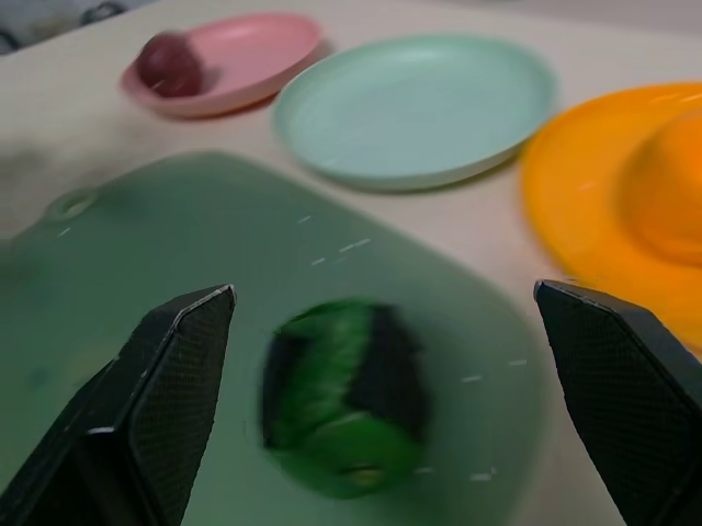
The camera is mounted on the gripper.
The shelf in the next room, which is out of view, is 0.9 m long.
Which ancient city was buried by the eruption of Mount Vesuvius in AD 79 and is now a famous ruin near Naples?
Pompeii was buried by that eruption.

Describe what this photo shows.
A rounded green object with dark patches rests on a green board on a pale table, between two dark gripper fingers. Behind it are a pink plate holding a dark red round item, an empty mint-green plate, and an orange plate with an orange object on it. The picture is somewhat blurry.

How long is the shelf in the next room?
The shelf in the next room is 0.9 m long.

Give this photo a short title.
Gripper Above a Colorful Tabletop

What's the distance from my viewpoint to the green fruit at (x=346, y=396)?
4.7 inches

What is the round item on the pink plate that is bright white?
The round item on the pink plate is dark red, not white.

